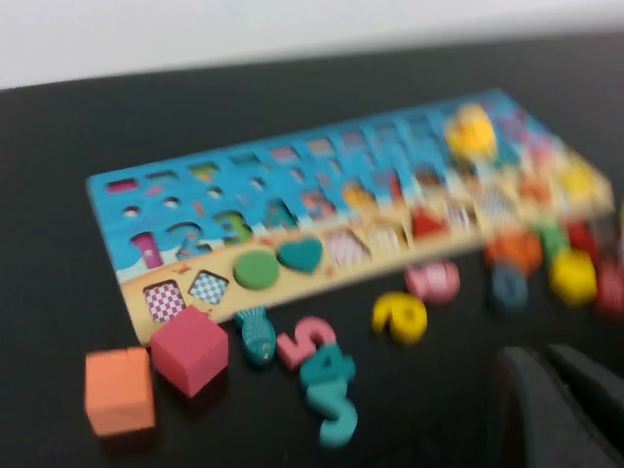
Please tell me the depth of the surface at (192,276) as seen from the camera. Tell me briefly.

In this image, the depth of the surface at (192,276) is roughly 44 cm.

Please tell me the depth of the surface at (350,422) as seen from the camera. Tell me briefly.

In this image, the depth of the surface at (350,422) is roughly 37 cm.

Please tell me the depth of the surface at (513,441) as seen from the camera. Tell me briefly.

In this image, the depth of the surface at (513,441) is roughly 10 cm.

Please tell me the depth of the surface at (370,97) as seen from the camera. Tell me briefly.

In this image, the depth of the surface at (370,97) is roughly 64 cm.

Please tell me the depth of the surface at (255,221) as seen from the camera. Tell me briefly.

In this image, the depth of the surface at (255,221) is roughly 49 cm.

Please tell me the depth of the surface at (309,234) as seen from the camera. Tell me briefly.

In this image, the depth of the surface at (309,234) is roughly 48 cm.

